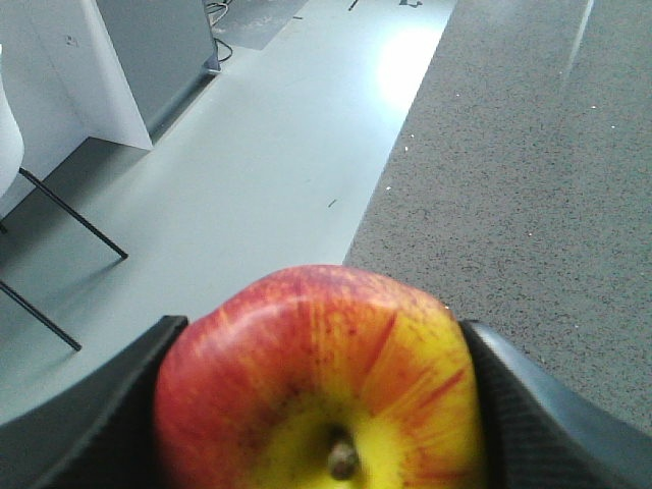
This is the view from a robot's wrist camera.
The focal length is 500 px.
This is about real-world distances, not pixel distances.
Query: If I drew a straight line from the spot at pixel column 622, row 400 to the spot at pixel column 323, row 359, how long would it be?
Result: 50.7 cm.
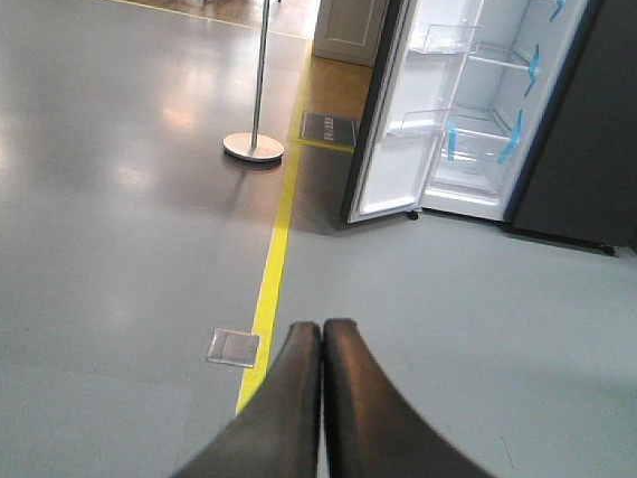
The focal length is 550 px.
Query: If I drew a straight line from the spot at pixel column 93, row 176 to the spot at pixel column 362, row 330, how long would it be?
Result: 118.7 cm.
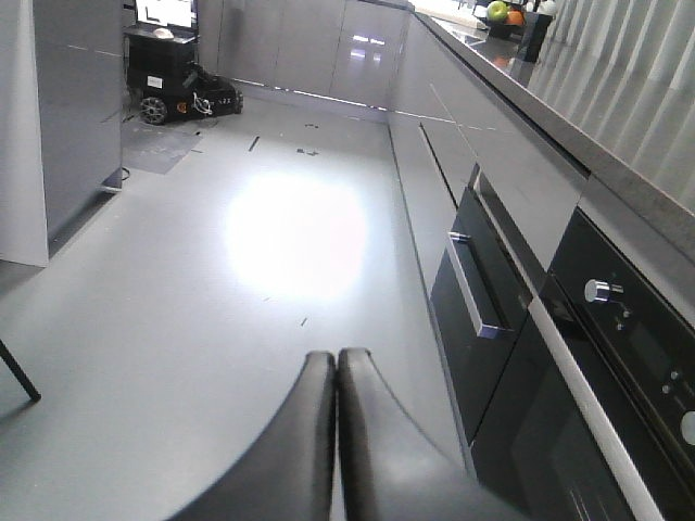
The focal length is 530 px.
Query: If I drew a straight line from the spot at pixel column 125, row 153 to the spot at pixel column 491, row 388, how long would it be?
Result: 216.5 cm.
